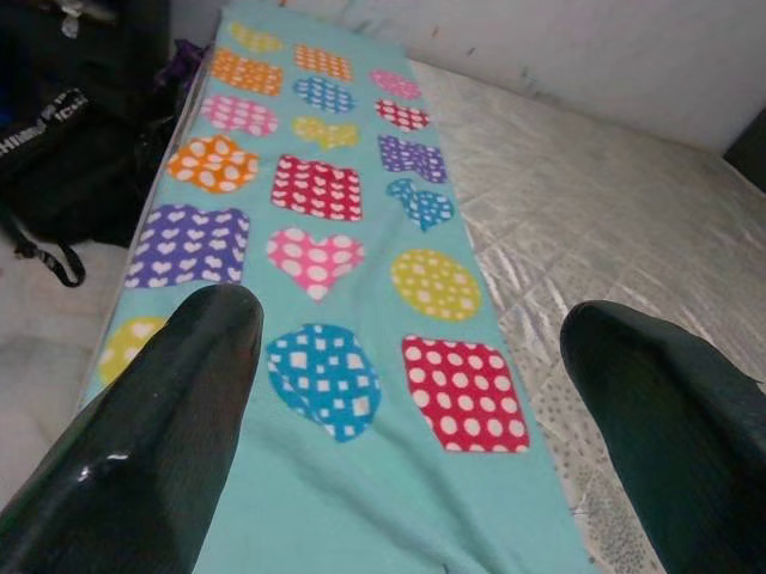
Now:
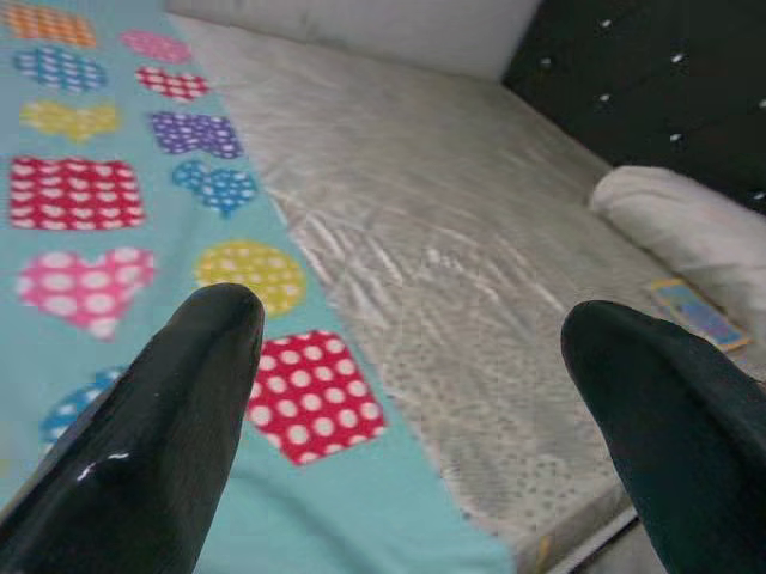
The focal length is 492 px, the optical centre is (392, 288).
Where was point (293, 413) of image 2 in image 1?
[448, 406]
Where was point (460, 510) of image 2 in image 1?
[586, 551]
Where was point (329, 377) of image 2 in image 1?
[486, 387]
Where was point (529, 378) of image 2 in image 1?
hidden
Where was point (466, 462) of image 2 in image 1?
[603, 510]
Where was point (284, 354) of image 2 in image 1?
[450, 355]
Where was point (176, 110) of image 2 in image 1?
[400, 137]
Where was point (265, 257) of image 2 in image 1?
[450, 271]
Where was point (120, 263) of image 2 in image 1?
[337, 247]
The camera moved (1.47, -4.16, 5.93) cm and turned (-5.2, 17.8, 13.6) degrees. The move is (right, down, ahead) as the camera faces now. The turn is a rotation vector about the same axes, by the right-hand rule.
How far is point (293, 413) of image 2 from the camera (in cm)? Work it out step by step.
Same point in image 1: (448, 406)
Lens distortion: small
Corrected for the turn = (448, 406) rotated by (5.2, -17.8, -13.6) degrees = (316, 362)
Parallax in y = 362 - 413 = -51 px
Pixels from centre = 362 - 288 = 74 px
Depth = (focal length × move down - pixels from centre × move ahead) / parallax = (492 × (-4.16) - 74 × 5.93) / (-51) = (-2046.72 - 438.82) / (-51) = -2485.54 / (-51) = 48.7 cm
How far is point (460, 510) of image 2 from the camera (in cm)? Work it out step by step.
Same point in image 1: (586, 551)
Lens distortion: small
Corrected for the turn = (586, 551) rotated by (5.2, -17.8, -13.6) degrees = (465, 449)
Parallax in y = 449 - 510 = -61 px
Pixels from centre = 449 - 288 = 161 px
Depth = (focal length × move down - pixels from centre × move ahead) / parallax = (492 × (-4.16) - 161 × 5.93) / (-61) = (-2046.72 - 954.73) / (-61) = -3001.45 / (-61) = 49.2 cm
